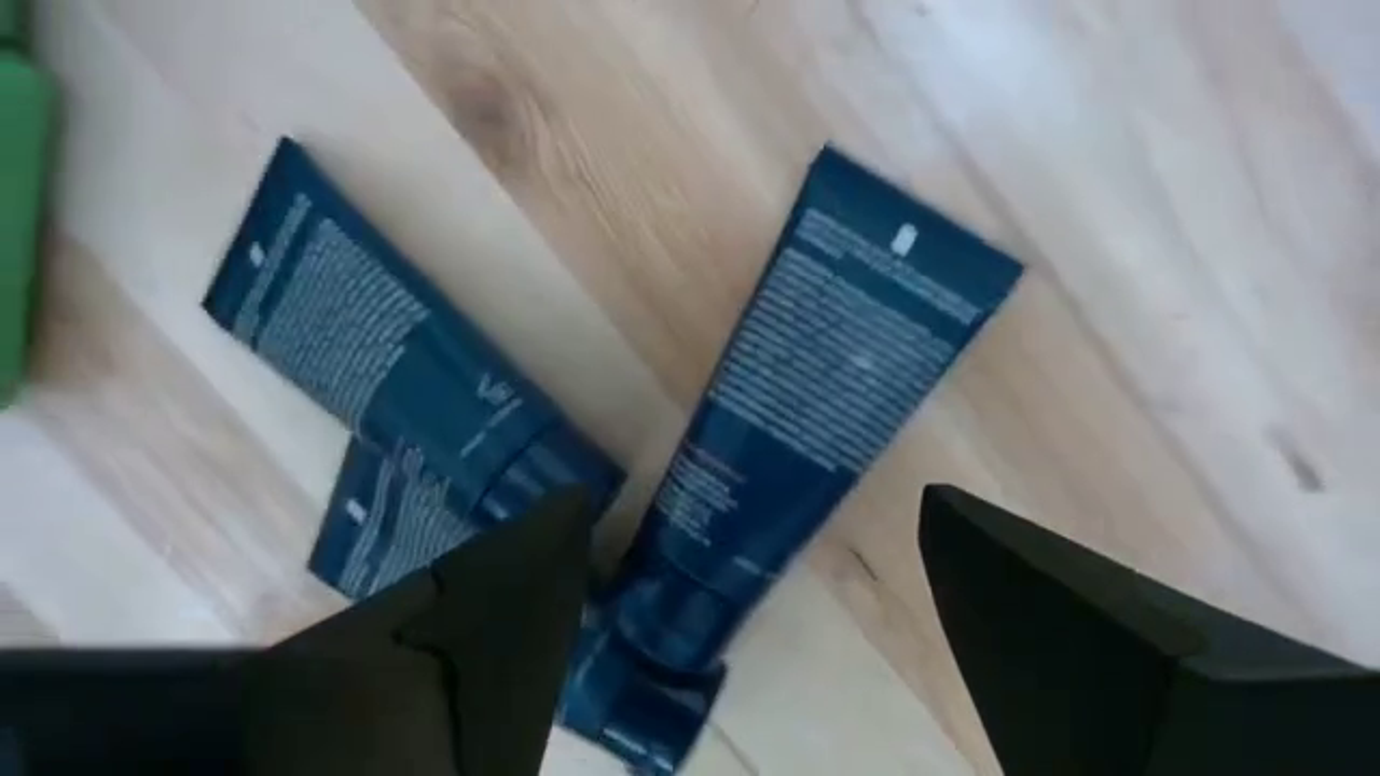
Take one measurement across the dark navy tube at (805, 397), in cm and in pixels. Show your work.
Real size ≈ 12.0 cm
Edges: (595, 738), (924, 207)
Size in the image = √((924 - 595)² + (738 - 207)²) = 625 px
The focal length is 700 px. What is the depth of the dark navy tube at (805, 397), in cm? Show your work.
Depth = focal length · real size / size in the image = 700 · 12.0 / 625 = 13.4 cm
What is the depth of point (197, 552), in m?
0.179
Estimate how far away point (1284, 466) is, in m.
0.137
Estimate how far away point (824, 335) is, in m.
0.128
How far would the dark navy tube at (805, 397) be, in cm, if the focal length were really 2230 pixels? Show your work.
Depth = focal length · real size / size in the image = 2230 · 12.0 / 625 = 42.8 cm
